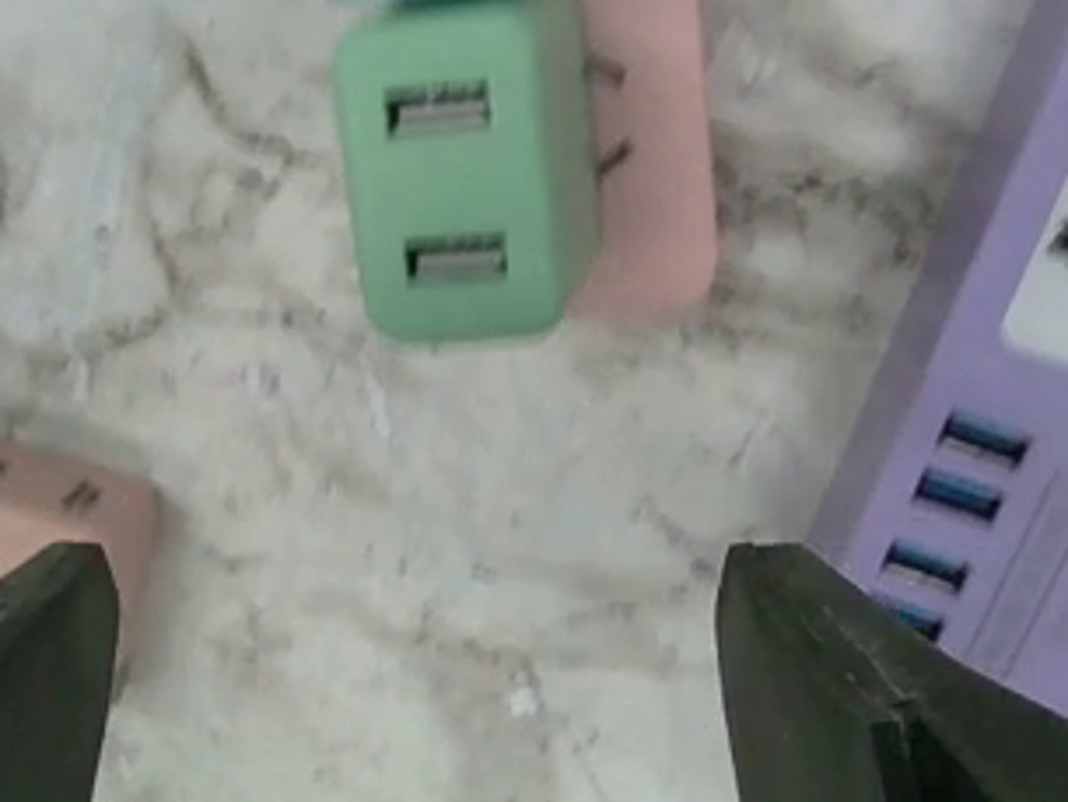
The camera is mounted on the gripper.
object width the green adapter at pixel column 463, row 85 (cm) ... 3.0
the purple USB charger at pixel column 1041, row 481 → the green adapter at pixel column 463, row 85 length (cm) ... 10.8
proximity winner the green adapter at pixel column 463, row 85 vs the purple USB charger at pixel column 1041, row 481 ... green adapter
